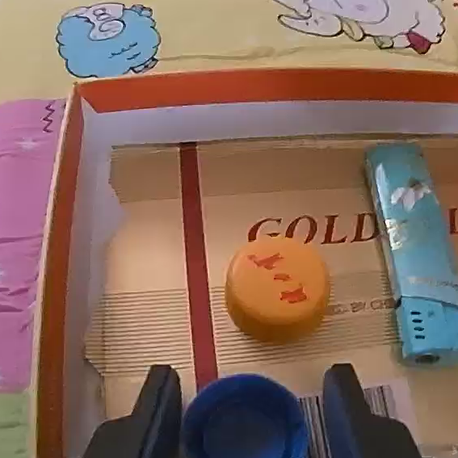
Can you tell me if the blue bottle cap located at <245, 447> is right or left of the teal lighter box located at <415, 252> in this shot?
Left.
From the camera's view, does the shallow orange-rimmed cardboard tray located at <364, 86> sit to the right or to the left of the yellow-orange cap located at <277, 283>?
Right.
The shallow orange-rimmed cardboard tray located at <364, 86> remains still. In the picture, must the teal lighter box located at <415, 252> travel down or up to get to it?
Up.
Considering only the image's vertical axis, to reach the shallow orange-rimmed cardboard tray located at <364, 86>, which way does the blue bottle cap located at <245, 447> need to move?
Up.
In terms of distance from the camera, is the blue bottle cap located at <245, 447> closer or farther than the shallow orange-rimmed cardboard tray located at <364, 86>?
Closer.
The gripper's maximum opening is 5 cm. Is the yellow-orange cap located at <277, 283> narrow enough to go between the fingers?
Yes.
